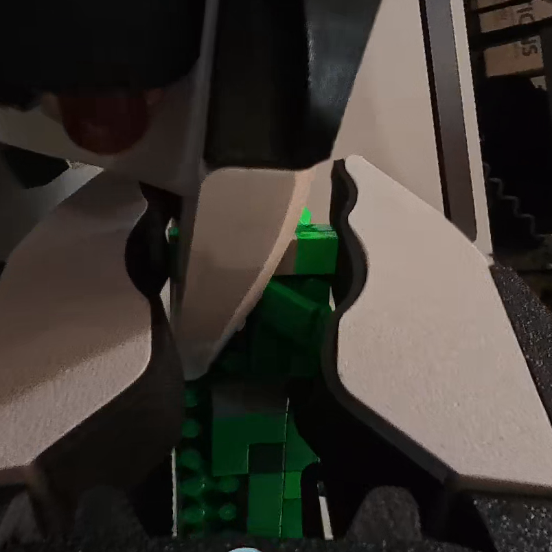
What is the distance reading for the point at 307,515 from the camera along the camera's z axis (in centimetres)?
13.1

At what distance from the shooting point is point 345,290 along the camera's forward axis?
103mm

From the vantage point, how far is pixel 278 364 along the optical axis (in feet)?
0.378

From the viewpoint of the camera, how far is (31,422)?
0.069 m

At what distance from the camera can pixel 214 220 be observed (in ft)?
0.243

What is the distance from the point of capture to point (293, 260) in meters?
0.107

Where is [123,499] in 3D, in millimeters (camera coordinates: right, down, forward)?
(-17, 23, 62)

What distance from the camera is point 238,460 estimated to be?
0.123m

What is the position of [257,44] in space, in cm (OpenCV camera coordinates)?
(-0.2, -2.6, 5.9)

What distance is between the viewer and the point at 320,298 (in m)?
0.112

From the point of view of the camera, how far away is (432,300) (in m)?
0.088
